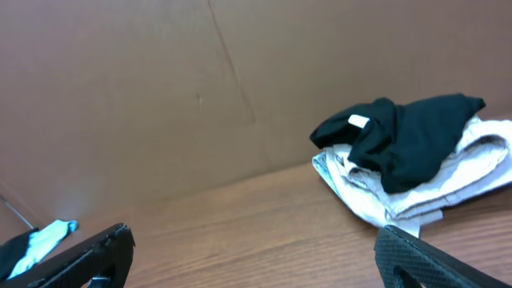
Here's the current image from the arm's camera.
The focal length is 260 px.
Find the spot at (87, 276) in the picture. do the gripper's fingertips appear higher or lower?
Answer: higher
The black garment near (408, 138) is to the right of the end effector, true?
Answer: yes
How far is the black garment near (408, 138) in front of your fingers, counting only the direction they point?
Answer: 10.9 in
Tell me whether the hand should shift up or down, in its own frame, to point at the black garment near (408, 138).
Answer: down
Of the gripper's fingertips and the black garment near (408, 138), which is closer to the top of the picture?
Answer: the black garment near (408, 138)
